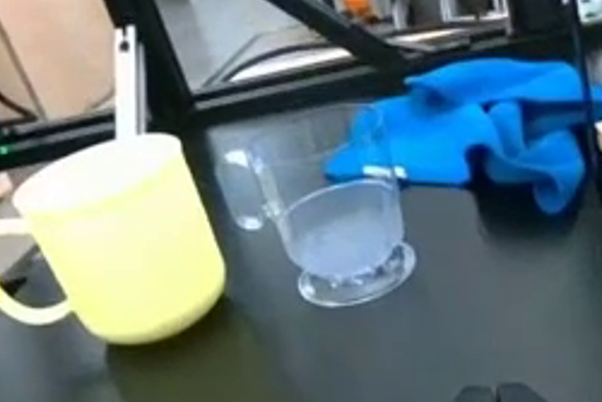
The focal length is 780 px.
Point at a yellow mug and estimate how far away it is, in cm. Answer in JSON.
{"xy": [109, 205], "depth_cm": 37.2}
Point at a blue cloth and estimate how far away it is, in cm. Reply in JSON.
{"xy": [490, 111], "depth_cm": 52.9}
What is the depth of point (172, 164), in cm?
39.7
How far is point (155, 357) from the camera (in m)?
0.410
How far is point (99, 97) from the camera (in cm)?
373.5
